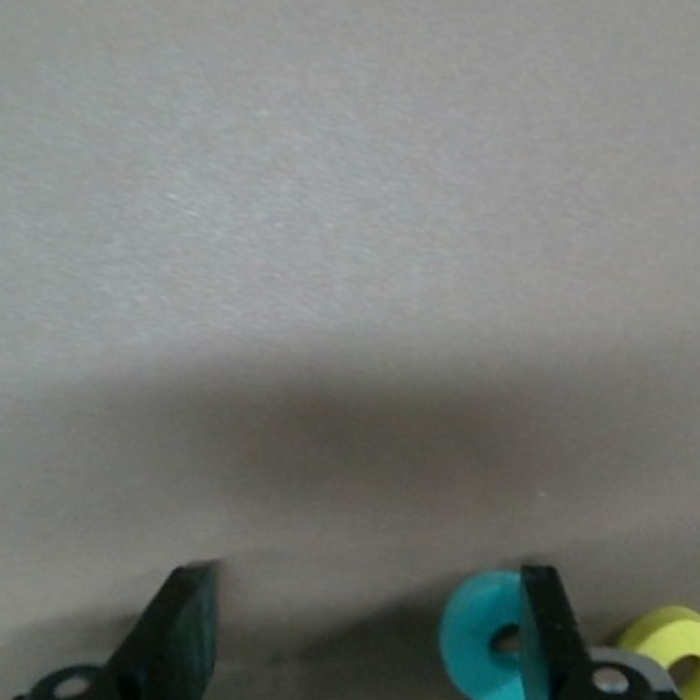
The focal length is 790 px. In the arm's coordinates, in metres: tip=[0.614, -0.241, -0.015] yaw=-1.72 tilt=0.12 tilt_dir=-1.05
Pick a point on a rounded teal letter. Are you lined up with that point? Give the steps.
Rounded teal letter: at (484, 639)
Where the gripper would land: (364, 601)
Offset right in the image ≈ 0.023 m
Offset up in the image ≈ -0.005 m
Image right, in the arm's axes = (cos(yaw), sin(yaw)) = (cos(-1.72), sin(-1.72)) = (-0.149, -0.989)
Image up, in the arm's axes = (-sin(yaw), cos(yaw)) = (0.989, -0.149)
Move = offset right × image right + offset up × image up = 0.023 × (-0.149, -0.989) + (-0.005) × (0.989, -0.149) = (-0.008, -0.022) m
Goal = tip + move = (0.614, -0.241) + (-0.008, -0.022) = (0.606, -0.263) m
Length of the move = √((-0.008)² + (-0.022)²) = 0.023 m
Lined up (within 0.02 m)? 0.023 ≥ 0.02, so no
